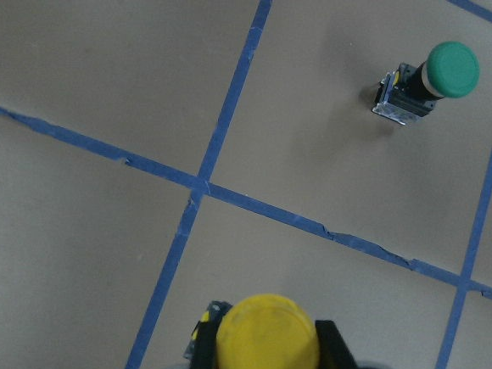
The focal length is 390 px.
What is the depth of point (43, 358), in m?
0.279
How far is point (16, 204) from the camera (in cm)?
28.2
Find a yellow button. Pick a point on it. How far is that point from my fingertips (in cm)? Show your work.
Where the fingertips would meet: at (265, 345), depth: about 16.0 cm
Yellow button: at (267, 349), depth: about 13.5 cm
Forward = object depth - fingertip depth = 13.5 - 16.0 = -2.5 cm
Right of the fingertips: about -0.1 cm
Down from the fingertips: about -0.7 cm
Total distance = sqrt(forward^2 + right^2 + down^2) = sqrt((-2.5)^2 + (-0.1)^2 + (-0.7)^2) = 2.6 cm
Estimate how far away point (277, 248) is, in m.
0.311
